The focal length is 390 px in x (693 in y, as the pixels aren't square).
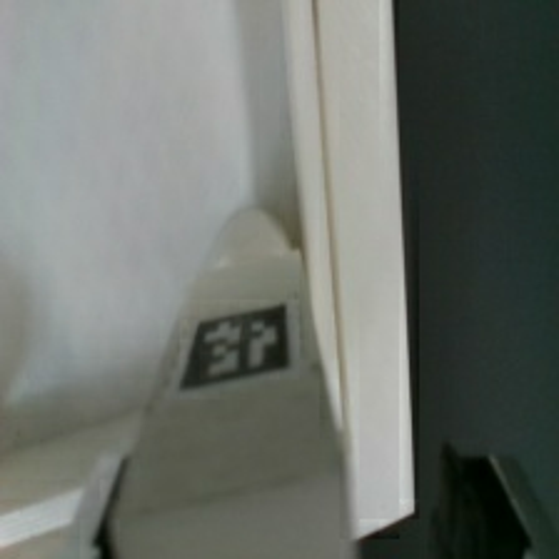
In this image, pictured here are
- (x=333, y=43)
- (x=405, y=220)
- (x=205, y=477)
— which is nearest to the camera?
(x=205, y=477)

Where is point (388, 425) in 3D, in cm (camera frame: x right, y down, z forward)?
(3.6, 2.9, 13.4)

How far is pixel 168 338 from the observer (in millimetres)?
149

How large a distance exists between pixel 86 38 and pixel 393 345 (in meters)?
0.115

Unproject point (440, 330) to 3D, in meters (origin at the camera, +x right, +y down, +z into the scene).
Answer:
(0.064, 0.013, 0.161)

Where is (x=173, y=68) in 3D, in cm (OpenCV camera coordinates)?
(-3.7, -3.9, 13.3)

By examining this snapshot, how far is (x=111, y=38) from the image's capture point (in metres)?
0.130

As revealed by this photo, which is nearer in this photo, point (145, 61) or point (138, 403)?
point (145, 61)

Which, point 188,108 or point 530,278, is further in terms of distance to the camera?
point 530,278

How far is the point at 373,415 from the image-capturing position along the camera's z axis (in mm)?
133

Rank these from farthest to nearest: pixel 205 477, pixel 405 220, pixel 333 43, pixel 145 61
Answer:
1. pixel 405 220
2. pixel 145 61
3. pixel 333 43
4. pixel 205 477

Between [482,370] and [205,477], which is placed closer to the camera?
[205,477]

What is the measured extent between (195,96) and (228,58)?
0.044 ft

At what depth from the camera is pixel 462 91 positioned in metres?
0.145

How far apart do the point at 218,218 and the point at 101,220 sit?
0.134 feet

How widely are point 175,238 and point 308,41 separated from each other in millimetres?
63

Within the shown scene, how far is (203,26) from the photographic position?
0.432 ft

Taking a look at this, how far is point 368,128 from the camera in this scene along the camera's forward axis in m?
0.116

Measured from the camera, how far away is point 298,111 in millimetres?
115

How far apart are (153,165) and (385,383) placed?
9.0 centimetres

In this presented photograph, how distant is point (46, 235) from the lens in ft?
0.454

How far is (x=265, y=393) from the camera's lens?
68 millimetres

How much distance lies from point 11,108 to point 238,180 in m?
0.075
